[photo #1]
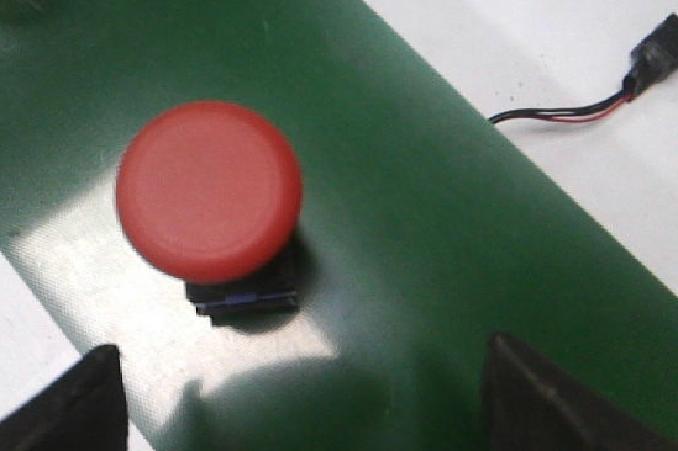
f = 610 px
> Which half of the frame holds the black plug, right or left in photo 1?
right
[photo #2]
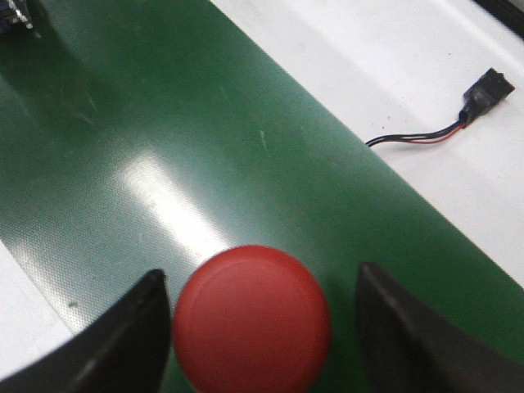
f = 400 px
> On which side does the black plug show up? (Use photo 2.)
right
